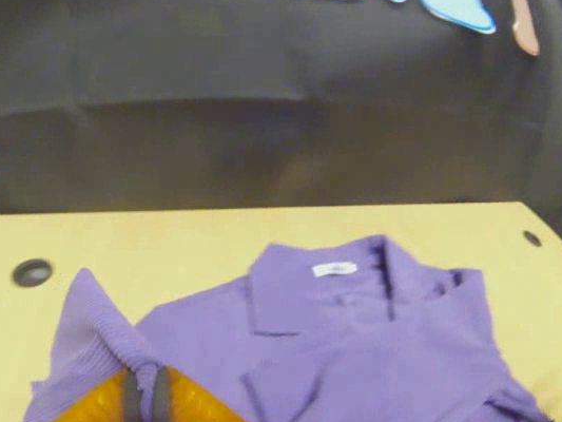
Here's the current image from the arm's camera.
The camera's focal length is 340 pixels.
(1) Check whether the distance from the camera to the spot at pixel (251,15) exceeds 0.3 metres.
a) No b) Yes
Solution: b
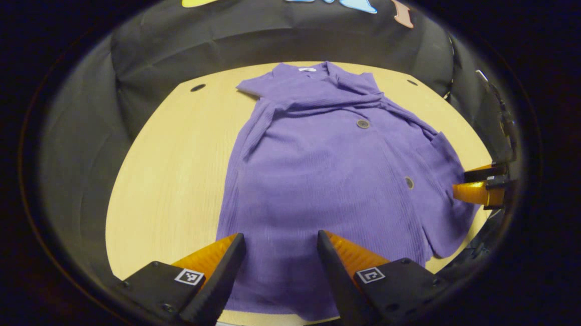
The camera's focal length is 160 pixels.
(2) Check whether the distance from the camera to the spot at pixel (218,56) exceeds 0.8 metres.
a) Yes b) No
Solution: b
